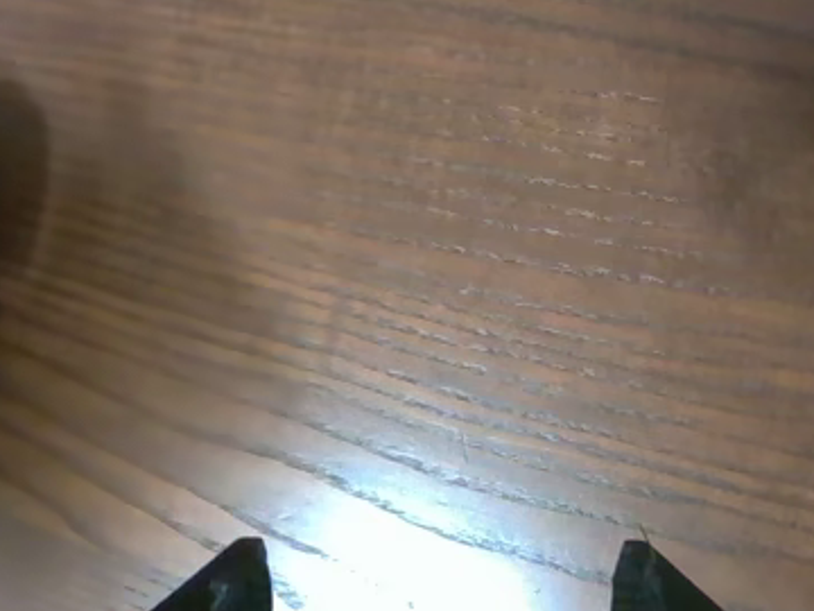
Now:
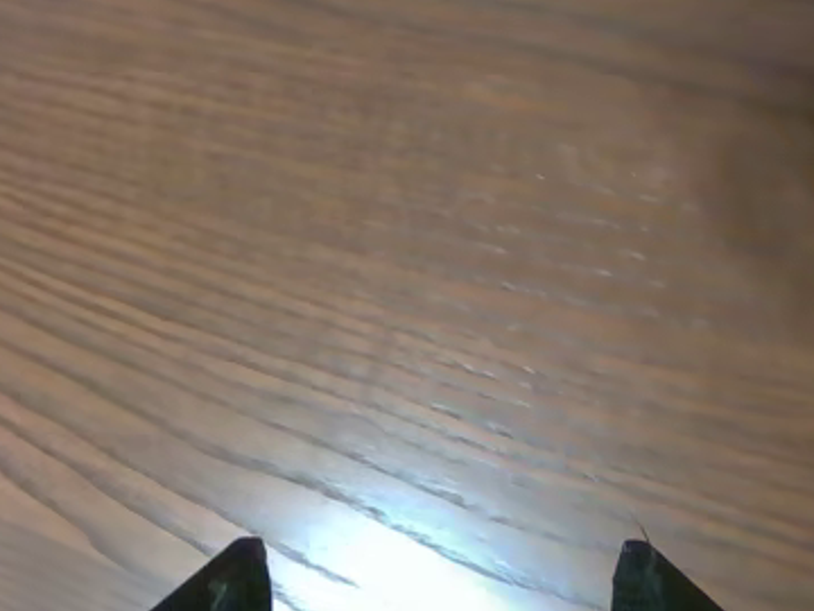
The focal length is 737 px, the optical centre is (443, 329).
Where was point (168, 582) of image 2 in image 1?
[145, 562]
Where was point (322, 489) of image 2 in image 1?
[285, 460]
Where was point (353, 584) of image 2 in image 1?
[320, 553]
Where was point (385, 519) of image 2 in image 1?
[347, 487]
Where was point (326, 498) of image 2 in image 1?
[290, 469]
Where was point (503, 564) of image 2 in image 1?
[464, 527]
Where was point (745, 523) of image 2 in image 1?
[700, 476]
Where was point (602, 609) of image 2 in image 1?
[567, 571]
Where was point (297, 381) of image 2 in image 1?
[257, 353]
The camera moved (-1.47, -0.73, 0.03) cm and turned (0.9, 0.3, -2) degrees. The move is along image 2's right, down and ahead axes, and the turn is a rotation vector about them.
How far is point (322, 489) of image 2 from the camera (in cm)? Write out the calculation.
Match in image 1: (285, 460)
Lens distortion: small
Without the rotation = (285, 460) rotated by (-0.9, -0.3, 2) degrees = (276, 466)
Disparity in x = 276 − 322 = -46 px
Pixels from centre = 276 − 443 = -167 px
Depth = (focal length × move right − pixels from centre × move ahead) ÷ disparity = (737 × (-1.47) − (-167) × 0.03) ÷ (-46) = (-1083.39 − (-5.01)) ÷ (-46) = -1078.38 ÷ (-46) = 23.4 cm
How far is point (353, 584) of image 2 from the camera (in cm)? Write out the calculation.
Match in image 1: (320, 553)
Lens distortion: small
Without the rotation = (320, 553) rotated by (-0.9, -0.3, 2) degrees = (307, 561)
Disparity in x = 307 − 353 = -46 px
Pixels from centre = 307 − 443 = -136 px
Depth = (focal length × move right − pixels from centre × move ahead) ÷ disparity = (737 × (-1.47) − (-136) × 0.03) ÷ (-46) = (-1083.39 − (-4.08)) ÷ (-46) = -1079.31 ÷ (-46) = 23.5 cm
